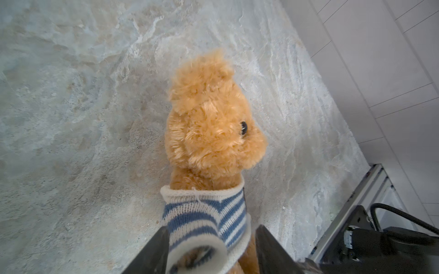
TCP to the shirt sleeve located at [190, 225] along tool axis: 22 mm
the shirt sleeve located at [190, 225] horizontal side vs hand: left
